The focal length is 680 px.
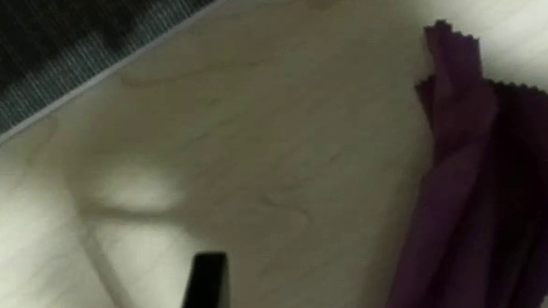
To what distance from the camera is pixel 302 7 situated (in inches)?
10.10

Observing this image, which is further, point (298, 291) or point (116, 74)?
point (298, 291)

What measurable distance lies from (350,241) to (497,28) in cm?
10.0

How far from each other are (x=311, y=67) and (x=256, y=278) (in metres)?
0.089

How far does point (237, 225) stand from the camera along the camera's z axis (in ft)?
0.903

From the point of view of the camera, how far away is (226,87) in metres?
0.263

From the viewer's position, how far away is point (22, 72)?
1045 millimetres

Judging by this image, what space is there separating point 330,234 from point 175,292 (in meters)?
0.069

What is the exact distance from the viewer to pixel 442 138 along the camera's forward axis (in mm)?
266

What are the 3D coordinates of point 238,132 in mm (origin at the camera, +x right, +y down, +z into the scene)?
(-14, -8, 267)

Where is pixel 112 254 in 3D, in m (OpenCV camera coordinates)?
(-0.066, 0.041, 0.277)

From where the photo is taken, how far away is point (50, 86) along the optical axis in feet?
3.454

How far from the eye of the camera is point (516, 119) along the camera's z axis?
266 mm

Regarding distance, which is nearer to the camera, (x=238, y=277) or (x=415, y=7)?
(x=415, y=7)

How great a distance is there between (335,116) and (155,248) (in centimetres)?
9.0

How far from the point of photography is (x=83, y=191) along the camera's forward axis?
27.1cm

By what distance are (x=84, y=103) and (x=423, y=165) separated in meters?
0.134

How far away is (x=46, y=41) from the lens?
1037mm

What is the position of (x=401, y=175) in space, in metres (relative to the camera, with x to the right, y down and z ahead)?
(0.051, 0.009, 0.272)

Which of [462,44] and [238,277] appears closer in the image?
[462,44]

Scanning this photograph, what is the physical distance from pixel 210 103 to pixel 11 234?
0.096m
